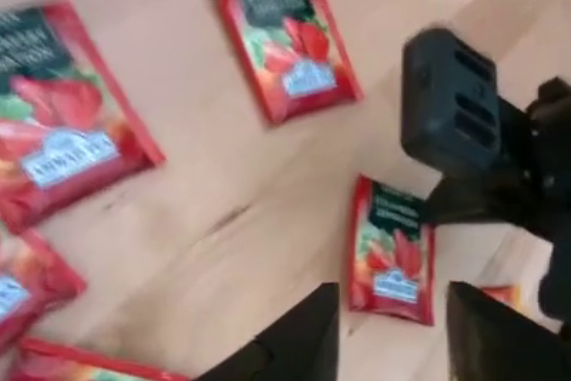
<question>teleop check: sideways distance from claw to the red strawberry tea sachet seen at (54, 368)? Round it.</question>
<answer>Left by 12 centimeters.</answer>
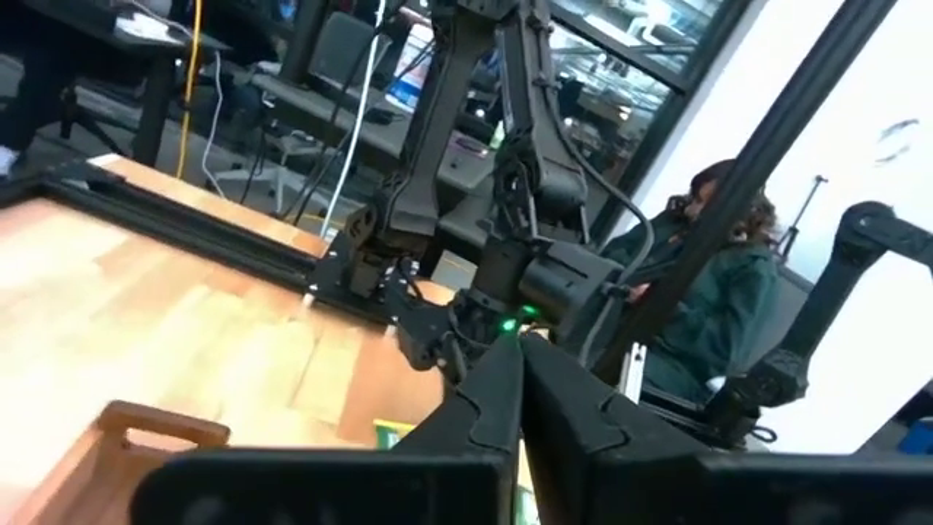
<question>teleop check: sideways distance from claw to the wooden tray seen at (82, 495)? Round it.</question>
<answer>Left by 23 centimeters.</answer>
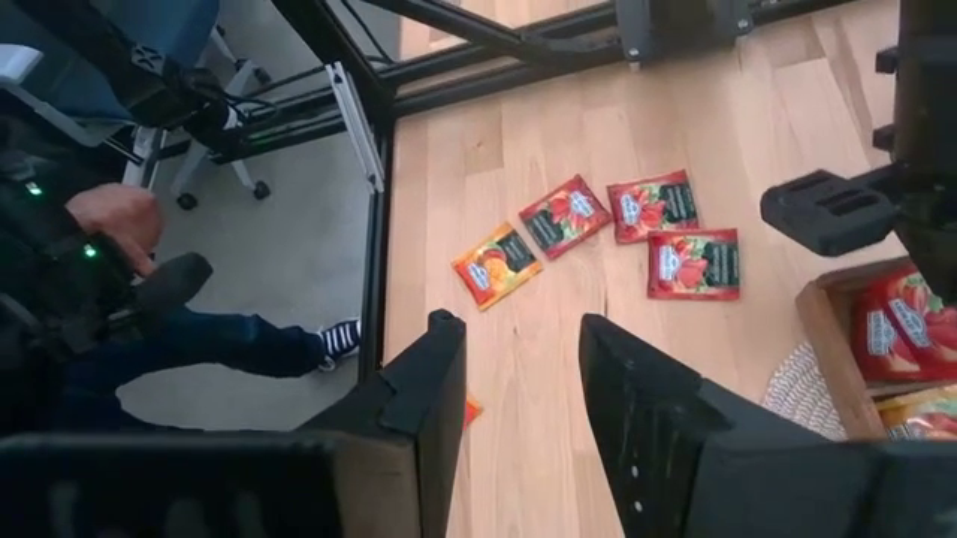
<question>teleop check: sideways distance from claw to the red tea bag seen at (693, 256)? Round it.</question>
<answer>Right by 19 centimeters.</answer>
